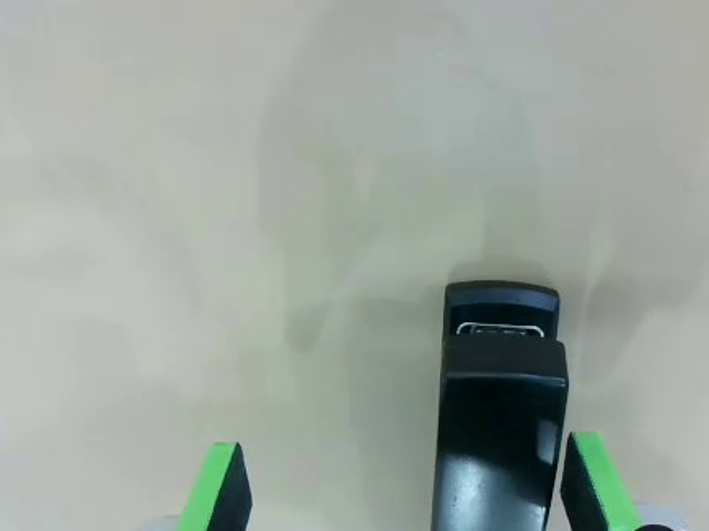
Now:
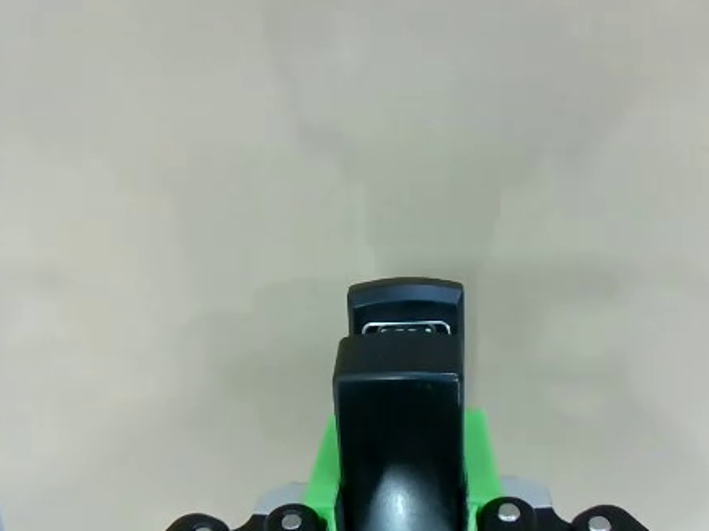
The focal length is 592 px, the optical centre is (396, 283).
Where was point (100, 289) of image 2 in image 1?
[138, 268]
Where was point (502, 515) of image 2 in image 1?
on the gripper
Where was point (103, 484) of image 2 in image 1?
[90, 484]
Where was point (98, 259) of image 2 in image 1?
[144, 233]
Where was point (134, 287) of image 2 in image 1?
[182, 277]
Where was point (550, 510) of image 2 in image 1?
on the gripper
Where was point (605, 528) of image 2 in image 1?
on the gripper
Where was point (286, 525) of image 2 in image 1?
on the gripper
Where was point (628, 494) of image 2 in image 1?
out of view
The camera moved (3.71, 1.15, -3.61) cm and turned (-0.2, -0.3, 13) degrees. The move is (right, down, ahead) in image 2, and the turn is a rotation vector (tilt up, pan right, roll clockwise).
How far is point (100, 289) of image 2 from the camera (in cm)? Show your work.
Match in image 1: (138, 268)
Lens distortion: too large to triangulate
Depth by eye ≈ 22.2 cm
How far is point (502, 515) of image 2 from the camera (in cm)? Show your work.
Match in image 1: it moves with the camera, so can't triangulate
Depth by eye ≈ 10.2 cm
